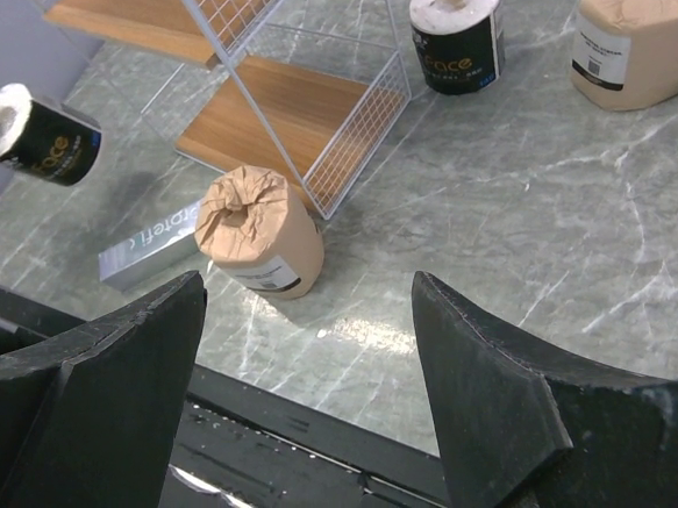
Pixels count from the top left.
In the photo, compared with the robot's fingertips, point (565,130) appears higher.
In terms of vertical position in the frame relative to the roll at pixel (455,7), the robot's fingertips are further down.
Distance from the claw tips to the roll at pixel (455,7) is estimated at 44.8 cm.
